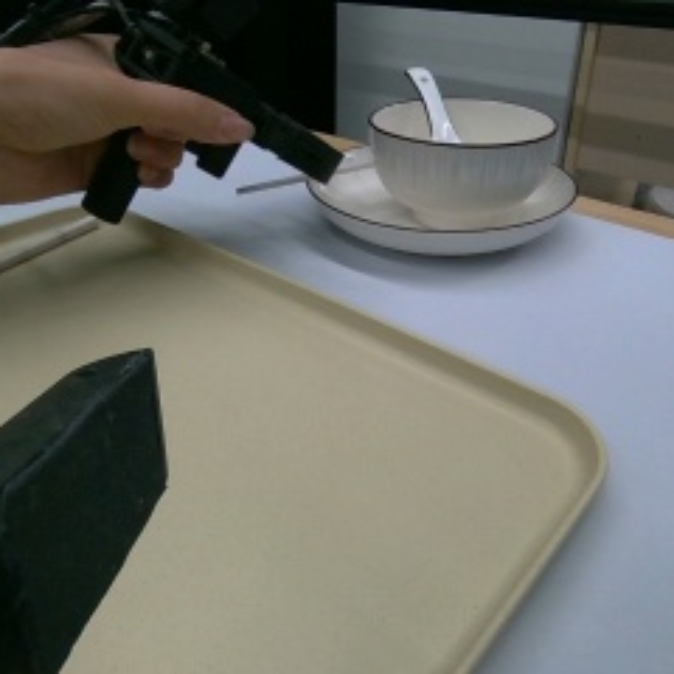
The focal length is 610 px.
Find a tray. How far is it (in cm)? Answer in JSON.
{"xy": [386, 478], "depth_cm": 21.7}
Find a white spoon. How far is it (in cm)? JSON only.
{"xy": [419, 77], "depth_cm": 41.7}
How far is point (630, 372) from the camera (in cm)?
27.6
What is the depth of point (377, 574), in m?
0.184
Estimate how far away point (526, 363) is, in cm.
28.1
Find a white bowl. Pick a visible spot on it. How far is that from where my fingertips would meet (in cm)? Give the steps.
Where the fingertips would meet: pixel (423, 383), depth: about 11.2 cm
White bowl: pixel (464, 181), depth: about 34.1 cm
Forward = object depth - fingertip depth = 34.1 - 11.2 = 22.9 cm
Right of the fingertips: about 4.2 cm
Down from the fingertips: about -9.6 cm
Straight-line distance = sqrt(forward^2 + right^2 + down^2) = sqrt(22.9^2 + 4.2^2 + (-9.6)^2) = 25.2 cm
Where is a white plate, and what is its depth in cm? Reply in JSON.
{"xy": [419, 240], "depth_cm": 34.1}
